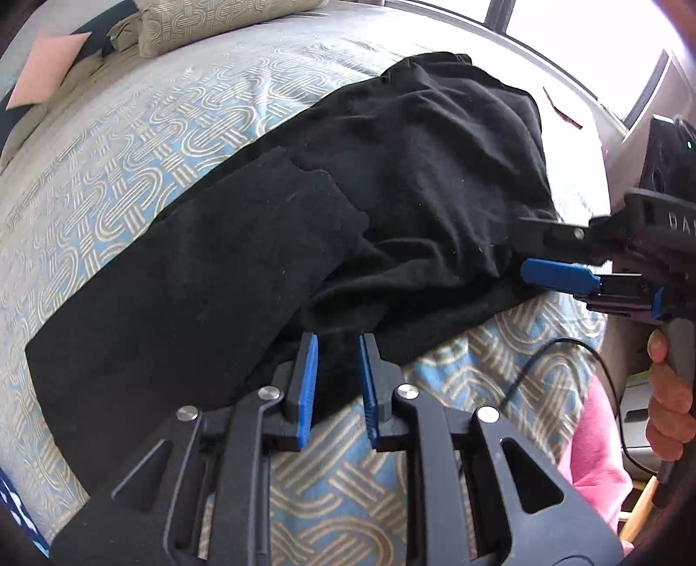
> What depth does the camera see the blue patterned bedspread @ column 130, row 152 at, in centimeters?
~21.1 centimeters.
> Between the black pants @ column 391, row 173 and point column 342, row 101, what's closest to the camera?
The black pants @ column 391, row 173.
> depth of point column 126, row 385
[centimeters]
~11.9 centimeters.
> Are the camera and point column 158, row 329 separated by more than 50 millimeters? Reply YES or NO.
YES.
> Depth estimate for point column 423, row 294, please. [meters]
~0.145 meters.
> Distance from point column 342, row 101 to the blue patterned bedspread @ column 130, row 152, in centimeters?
~24.2 centimeters.
